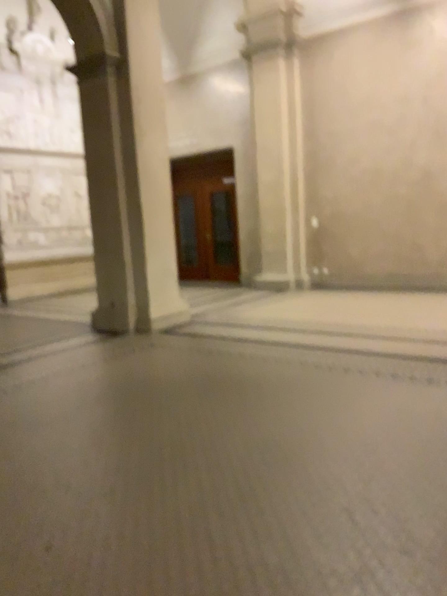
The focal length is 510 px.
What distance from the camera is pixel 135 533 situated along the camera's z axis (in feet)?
6.38

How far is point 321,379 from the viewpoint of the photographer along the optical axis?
368 centimetres

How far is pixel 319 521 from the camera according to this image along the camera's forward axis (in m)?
1.95

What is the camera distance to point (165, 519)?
6.65 ft

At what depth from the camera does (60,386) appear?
3.92 m

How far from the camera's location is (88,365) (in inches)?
176

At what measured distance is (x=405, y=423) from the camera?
111 inches

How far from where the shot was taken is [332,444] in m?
2.61

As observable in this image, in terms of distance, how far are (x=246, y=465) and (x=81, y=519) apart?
0.79 m

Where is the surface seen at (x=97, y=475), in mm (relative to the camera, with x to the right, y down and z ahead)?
(-602, 886, 2439)

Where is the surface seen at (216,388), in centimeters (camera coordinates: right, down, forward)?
(-4, 70, 362)

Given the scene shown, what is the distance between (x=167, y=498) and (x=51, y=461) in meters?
0.79

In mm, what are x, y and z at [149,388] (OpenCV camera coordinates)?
(-539, 715, 3709)

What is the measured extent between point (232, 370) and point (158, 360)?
2.53ft

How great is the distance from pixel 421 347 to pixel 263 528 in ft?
9.37

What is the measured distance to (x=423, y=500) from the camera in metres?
2.07

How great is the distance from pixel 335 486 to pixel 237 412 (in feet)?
3.39
